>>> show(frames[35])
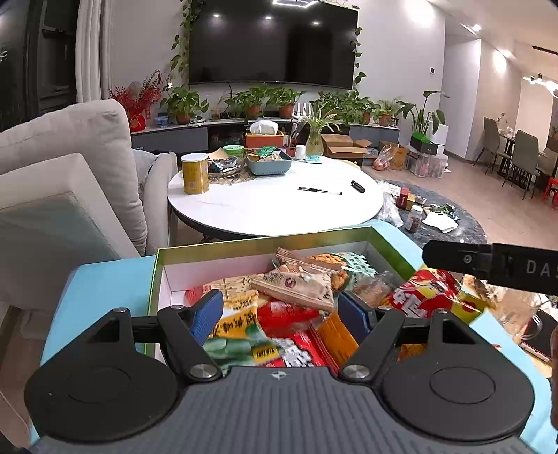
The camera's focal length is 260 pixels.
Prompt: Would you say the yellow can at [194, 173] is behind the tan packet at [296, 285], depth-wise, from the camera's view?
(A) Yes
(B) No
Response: (A) Yes

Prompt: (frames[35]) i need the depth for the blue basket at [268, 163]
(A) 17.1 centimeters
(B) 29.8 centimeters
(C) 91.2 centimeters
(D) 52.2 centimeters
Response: (C) 91.2 centimeters

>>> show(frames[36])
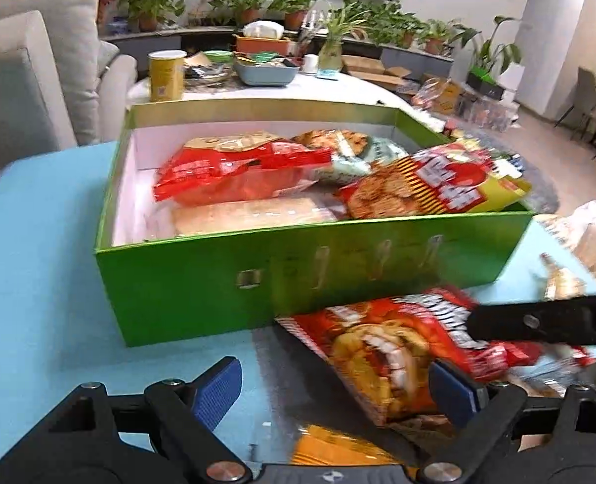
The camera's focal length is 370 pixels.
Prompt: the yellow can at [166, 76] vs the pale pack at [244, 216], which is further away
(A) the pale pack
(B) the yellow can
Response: (B) the yellow can

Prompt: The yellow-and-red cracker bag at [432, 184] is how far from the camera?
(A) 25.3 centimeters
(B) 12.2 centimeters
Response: (A) 25.3 centimeters

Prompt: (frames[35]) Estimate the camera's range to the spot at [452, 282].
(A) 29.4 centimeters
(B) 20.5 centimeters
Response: (B) 20.5 centimeters

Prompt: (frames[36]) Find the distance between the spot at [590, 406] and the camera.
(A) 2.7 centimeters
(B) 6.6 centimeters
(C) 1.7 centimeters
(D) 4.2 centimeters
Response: (B) 6.6 centimeters

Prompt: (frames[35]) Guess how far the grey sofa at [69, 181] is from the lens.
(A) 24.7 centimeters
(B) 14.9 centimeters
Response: (A) 24.7 centimeters

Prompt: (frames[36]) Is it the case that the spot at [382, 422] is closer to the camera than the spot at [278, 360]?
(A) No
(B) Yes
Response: (B) Yes

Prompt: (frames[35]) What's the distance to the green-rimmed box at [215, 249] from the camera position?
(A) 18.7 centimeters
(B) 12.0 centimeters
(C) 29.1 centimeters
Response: (C) 29.1 centimeters

